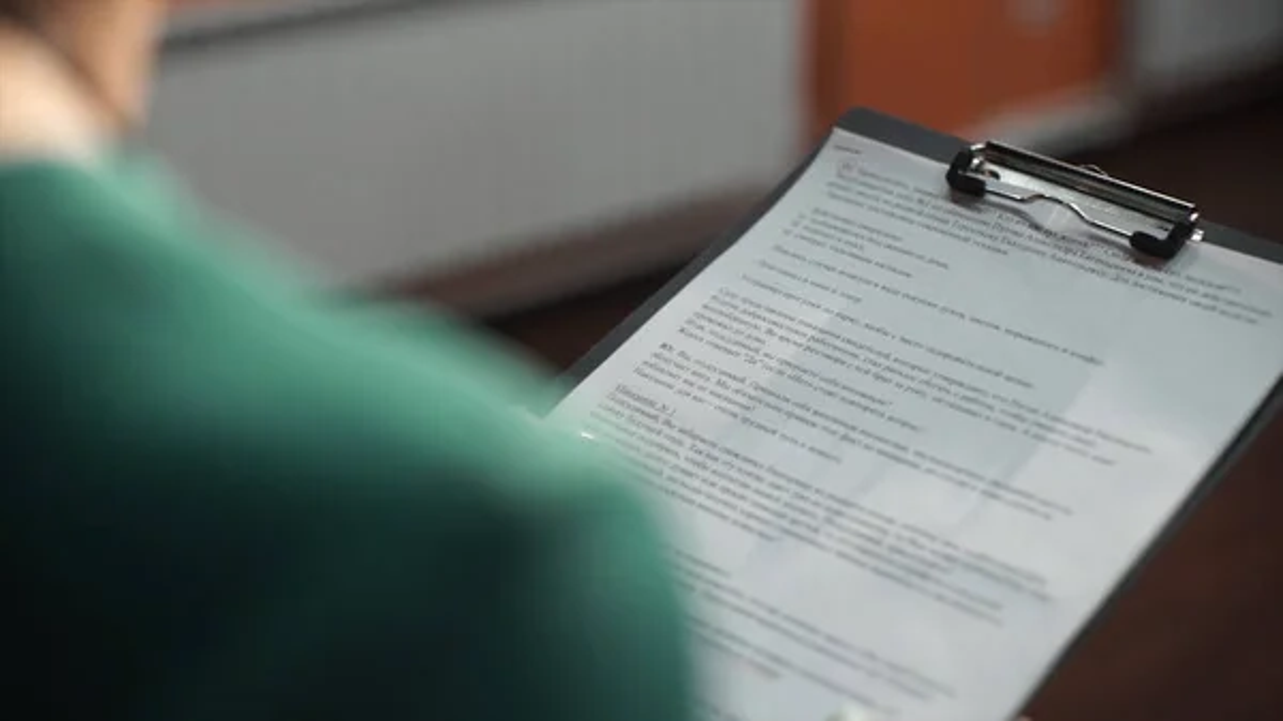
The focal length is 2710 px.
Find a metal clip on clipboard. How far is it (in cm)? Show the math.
Position in the image: (1085, 182)
Edges: (954, 157), (1200, 232)
Apparent span = √((1200 - 954)² + (232 - 157)²) = 257 px
True span ≈ 11.3 cm
Distance = focal length × true span / apparent span = 2710 × 11.3 / 257 = 119.2 cm
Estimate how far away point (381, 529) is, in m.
0.688
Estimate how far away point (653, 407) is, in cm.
114.0
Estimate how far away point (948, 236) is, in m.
1.186
